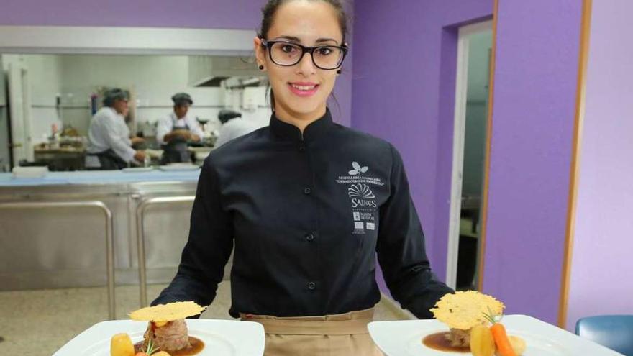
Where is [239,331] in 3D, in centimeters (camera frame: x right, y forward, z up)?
(-14, 101, -28)

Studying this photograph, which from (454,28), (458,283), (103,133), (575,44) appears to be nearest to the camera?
(575,44)

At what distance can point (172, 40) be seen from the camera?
493 cm

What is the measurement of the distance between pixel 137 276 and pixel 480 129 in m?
3.27

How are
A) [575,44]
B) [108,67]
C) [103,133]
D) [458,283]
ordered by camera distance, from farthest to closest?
1. [108,67]
2. [103,133]
3. [458,283]
4. [575,44]

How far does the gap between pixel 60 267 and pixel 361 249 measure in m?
4.24

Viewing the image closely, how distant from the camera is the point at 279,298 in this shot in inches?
46.6

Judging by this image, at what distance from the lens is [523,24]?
7.87ft

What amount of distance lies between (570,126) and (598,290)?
657 mm

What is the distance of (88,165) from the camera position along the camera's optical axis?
574 cm

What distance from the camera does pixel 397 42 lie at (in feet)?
13.3

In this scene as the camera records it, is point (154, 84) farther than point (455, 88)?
Yes

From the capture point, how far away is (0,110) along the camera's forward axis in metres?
6.85

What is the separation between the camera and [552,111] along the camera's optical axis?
2.24 m

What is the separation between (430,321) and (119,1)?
459cm

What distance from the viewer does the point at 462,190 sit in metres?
4.32

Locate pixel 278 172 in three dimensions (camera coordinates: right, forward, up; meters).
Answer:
(-0.09, 1.25, 0.01)

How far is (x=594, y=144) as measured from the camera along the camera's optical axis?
82.8 inches

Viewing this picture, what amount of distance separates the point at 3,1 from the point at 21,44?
0.37m

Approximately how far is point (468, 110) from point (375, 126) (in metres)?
0.80

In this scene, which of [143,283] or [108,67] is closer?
[143,283]

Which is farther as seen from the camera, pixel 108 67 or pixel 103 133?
pixel 108 67

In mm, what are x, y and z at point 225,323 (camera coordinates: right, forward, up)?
(-173, 1038, -278)
